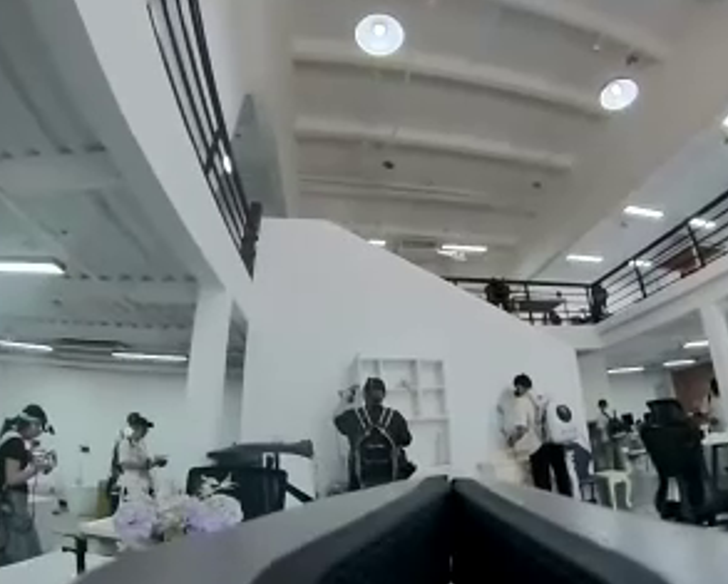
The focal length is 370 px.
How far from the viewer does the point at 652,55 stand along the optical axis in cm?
444.4

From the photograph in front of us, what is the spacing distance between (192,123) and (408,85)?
4.261m

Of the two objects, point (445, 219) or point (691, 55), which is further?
point (445, 219)

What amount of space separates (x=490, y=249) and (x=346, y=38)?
274.63 inches

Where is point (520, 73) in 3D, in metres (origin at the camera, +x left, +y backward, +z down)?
(-2.533, -5.503, -3.801)

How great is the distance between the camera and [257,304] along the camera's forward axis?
4404 mm

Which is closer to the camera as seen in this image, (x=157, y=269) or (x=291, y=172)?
(x=157, y=269)

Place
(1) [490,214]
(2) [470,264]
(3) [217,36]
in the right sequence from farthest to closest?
(2) [470,264], (1) [490,214], (3) [217,36]

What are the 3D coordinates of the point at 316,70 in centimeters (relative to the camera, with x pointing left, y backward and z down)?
(89.6, -582.4, -364.7)

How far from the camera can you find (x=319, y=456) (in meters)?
3.774

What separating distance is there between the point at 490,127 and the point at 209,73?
18.358 feet

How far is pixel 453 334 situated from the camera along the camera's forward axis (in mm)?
4426

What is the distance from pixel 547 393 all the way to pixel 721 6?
6542mm

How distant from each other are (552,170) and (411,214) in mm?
3584

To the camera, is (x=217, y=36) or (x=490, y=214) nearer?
(x=217, y=36)

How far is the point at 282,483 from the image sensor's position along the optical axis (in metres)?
1.797

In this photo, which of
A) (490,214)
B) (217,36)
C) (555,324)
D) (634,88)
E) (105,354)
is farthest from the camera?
(490,214)

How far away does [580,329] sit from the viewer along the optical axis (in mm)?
6430

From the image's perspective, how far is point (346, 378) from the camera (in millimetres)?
4092

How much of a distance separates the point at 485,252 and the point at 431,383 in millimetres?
7011

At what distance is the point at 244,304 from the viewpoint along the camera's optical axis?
412.5cm

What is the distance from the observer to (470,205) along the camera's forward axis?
8.778 m

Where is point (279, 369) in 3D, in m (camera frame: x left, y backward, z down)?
(0.930, -4.121, 0.832)
